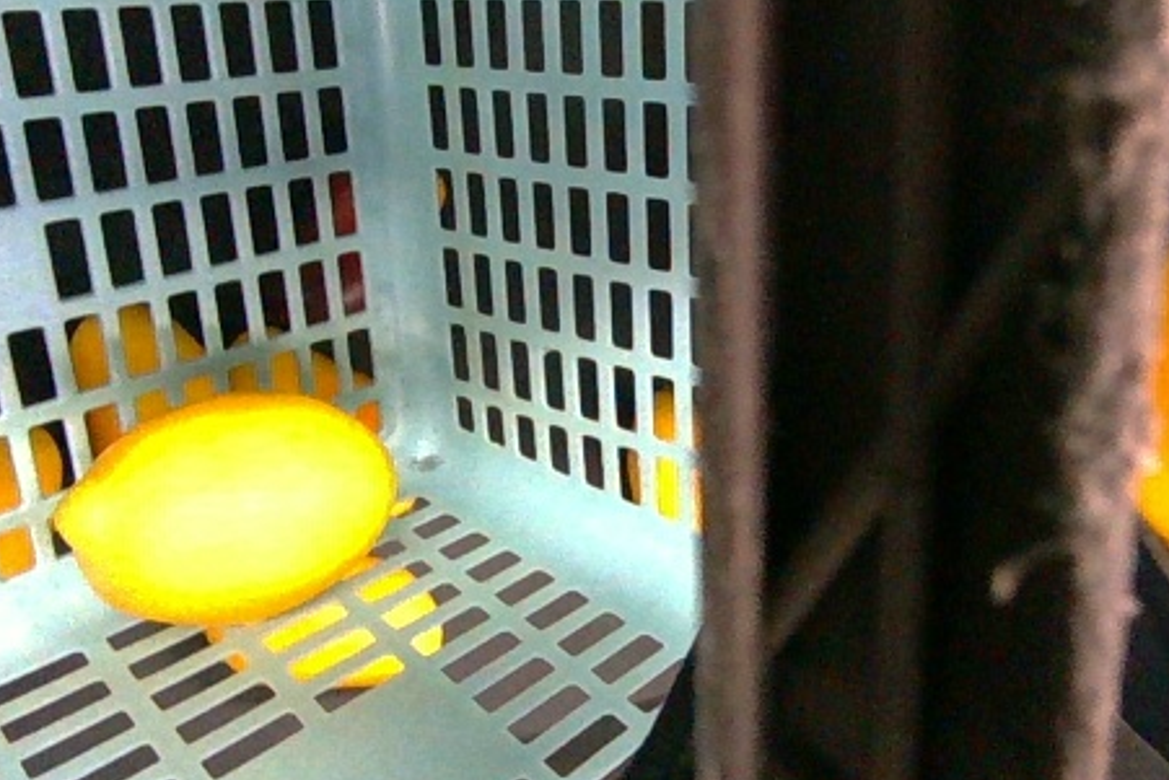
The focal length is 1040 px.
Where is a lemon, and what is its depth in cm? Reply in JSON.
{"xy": [231, 511], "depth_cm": 26.9}
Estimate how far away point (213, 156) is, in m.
0.31
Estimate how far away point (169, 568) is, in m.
0.26
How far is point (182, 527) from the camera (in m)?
0.26
